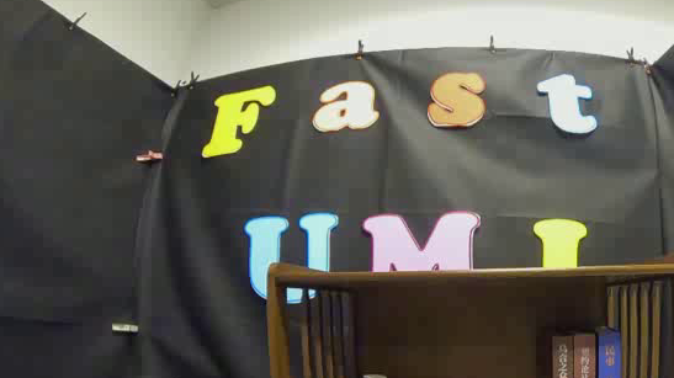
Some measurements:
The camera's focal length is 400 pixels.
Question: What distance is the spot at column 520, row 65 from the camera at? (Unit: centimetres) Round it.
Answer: ~147cm

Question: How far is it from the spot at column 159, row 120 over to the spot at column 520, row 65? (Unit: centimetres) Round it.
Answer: ~157cm

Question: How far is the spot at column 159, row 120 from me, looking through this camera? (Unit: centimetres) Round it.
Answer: ~175cm

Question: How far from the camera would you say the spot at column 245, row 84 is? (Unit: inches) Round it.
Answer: ~70in

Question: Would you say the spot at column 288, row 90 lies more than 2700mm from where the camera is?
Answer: no

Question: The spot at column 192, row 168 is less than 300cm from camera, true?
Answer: yes

